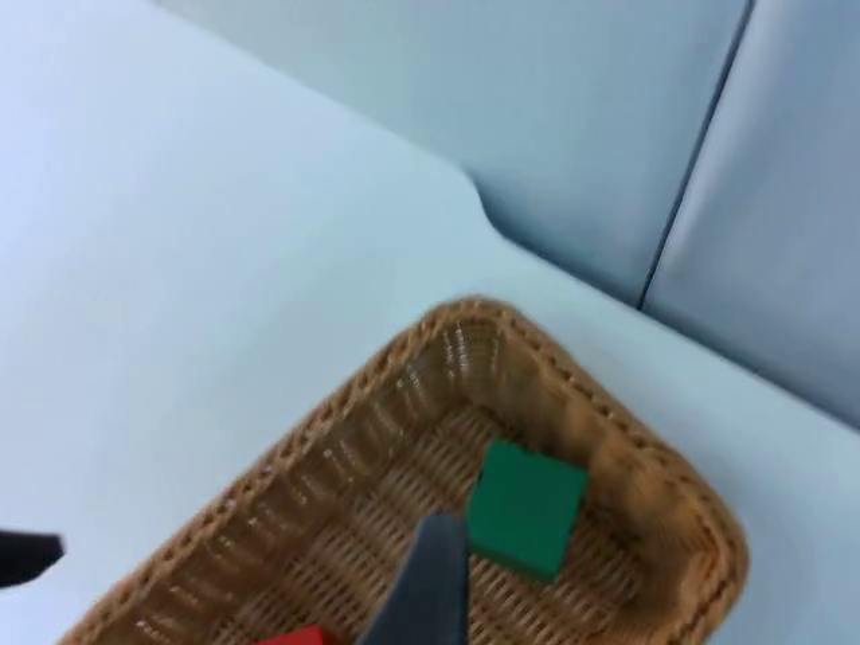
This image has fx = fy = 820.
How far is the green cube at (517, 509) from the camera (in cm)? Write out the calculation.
True size: about 4.8 cm
Endpoints: (471, 493), (571, 529)
Size in pixels = sqrt((571 - 471)^2 + (529 - 493)^2) = 106 px
Distance = focal length * true size / size in pixels = 820 * 4.8 / 106 = 37.1 cm
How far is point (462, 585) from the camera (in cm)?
9.4
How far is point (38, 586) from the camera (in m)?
0.449
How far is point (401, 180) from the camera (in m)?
0.520
